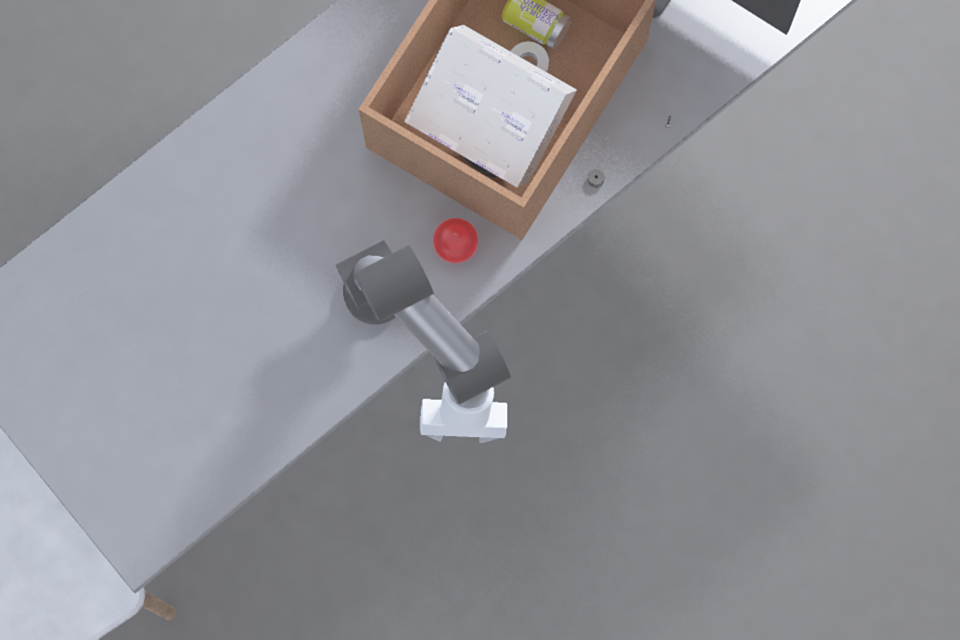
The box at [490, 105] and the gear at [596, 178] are twenty-seven centimetres apart.
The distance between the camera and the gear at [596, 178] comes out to three hundred eighty-one centimetres.
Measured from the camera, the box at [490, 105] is three hundred sixty-two centimetres away.
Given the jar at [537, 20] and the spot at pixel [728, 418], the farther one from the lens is the spot at pixel [728, 418].
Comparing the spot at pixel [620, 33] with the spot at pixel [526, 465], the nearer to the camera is the spot at pixel [620, 33].
